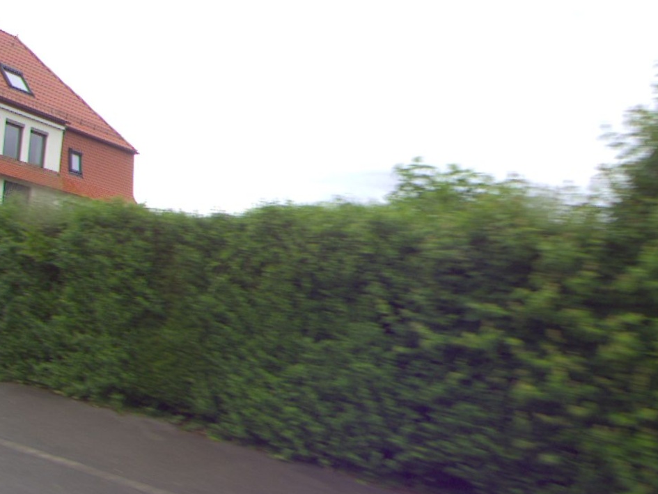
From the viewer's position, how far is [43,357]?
8.80 meters

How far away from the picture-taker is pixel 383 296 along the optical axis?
6162mm

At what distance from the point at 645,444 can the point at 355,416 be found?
8.17 feet

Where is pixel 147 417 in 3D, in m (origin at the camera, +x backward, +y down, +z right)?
(-7.71, 1.84, -2.03)

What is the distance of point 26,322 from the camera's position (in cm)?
886

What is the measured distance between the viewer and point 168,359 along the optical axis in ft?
24.8

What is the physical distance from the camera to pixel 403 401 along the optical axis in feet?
19.4

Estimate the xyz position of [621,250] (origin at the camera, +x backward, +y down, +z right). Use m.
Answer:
(-5.21, 0.02, 2.26)

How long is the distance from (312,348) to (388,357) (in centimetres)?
81

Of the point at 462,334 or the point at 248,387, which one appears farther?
the point at 248,387

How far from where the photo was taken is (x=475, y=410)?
5.49 metres

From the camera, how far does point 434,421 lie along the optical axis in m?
5.85

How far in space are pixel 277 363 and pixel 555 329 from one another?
2751 millimetres

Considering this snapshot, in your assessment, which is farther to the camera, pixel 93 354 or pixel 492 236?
pixel 93 354

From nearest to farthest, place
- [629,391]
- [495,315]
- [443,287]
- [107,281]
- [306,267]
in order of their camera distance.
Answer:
[629,391] → [495,315] → [443,287] → [306,267] → [107,281]

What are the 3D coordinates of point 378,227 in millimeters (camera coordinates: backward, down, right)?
(-6411, -167, 467)

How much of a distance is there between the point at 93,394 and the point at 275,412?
2.63 meters

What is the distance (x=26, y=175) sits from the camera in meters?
31.9

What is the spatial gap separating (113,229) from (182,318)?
4.60ft

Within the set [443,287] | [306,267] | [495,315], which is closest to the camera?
[495,315]

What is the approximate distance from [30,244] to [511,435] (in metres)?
6.12

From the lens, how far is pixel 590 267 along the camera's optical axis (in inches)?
201

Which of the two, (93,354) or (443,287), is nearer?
(443,287)
